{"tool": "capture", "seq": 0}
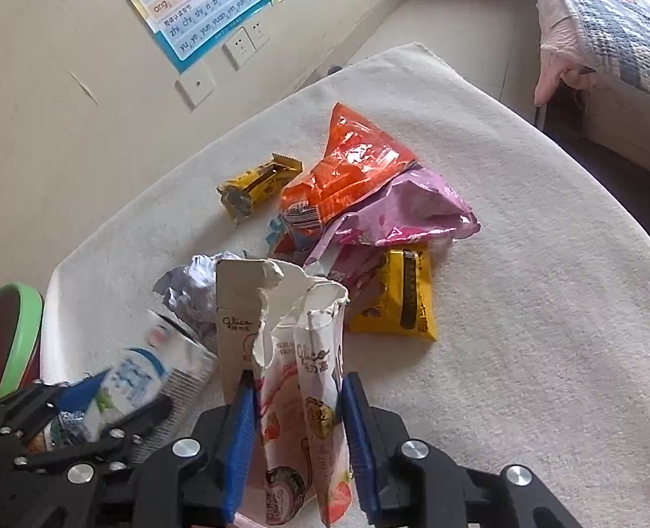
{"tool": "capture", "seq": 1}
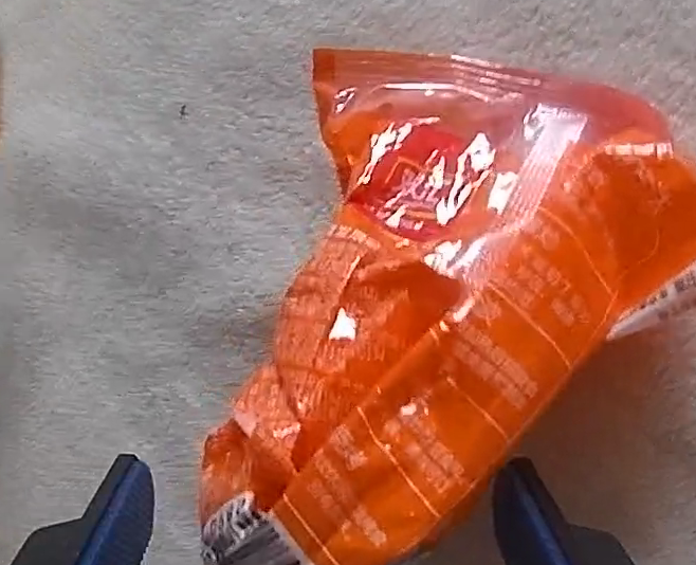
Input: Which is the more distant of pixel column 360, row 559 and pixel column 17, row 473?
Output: pixel column 17, row 473
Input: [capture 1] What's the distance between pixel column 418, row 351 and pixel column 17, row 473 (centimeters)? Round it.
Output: 24
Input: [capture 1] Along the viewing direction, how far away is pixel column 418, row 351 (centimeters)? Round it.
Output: 10
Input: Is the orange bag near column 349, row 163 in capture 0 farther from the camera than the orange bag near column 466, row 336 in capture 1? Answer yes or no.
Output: Yes.
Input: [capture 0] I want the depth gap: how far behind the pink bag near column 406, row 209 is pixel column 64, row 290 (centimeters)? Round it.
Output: 13
